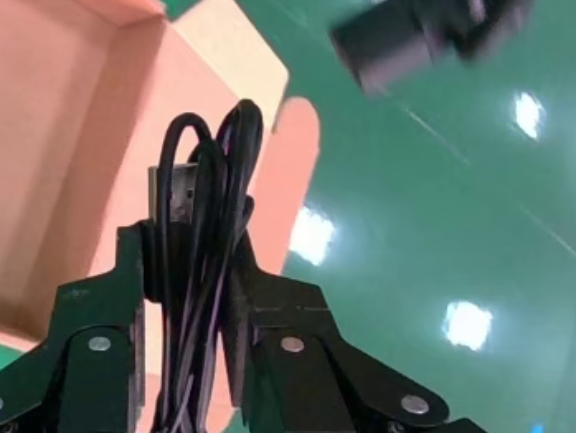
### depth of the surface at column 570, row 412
0.950 metres

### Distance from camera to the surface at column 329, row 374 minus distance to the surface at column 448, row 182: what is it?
-0.653 metres

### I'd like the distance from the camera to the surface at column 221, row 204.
0.142 metres

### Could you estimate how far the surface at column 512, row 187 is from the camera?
0.840 metres

